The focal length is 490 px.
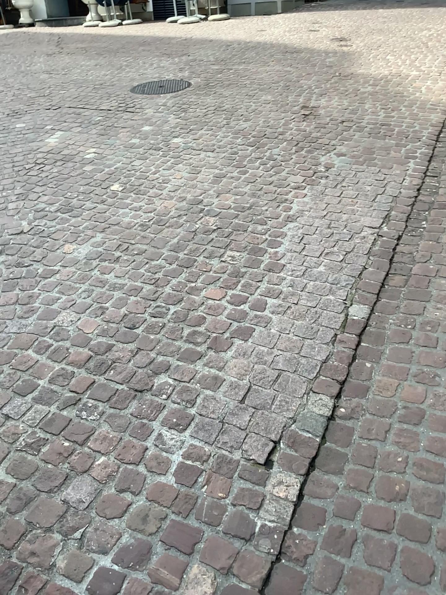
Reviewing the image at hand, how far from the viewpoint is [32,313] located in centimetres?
242

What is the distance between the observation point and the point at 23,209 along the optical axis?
11.2ft

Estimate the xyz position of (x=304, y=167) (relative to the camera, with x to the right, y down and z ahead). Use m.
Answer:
(0.61, -0.91, 3.65)

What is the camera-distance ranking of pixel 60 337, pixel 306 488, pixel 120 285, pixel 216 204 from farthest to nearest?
pixel 216 204, pixel 120 285, pixel 60 337, pixel 306 488

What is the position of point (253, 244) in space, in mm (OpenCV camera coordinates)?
(177, -266, 2801)

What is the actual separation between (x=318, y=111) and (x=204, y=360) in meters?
3.53

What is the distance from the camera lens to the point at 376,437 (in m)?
1.67

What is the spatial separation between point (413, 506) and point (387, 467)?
144 millimetres

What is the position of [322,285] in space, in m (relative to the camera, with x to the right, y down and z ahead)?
(0.50, -0.03, 2.44)

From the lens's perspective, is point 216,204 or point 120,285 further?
point 216,204

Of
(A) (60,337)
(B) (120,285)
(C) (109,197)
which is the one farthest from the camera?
(C) (109,197)

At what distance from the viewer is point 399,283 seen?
239 cm

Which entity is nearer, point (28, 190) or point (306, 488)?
point (306, 488)

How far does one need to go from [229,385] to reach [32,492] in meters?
0.77

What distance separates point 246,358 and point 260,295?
450mm

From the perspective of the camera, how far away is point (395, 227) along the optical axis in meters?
2.83

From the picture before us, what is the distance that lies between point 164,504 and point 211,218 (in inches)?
75.3

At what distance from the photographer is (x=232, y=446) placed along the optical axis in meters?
1.69

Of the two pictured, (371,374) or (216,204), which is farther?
(216,204)

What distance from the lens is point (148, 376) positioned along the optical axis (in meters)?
1.99

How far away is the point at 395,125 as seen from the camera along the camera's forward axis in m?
4.29

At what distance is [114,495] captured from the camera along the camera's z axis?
5.14 feet

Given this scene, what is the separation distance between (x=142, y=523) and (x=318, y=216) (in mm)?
2081
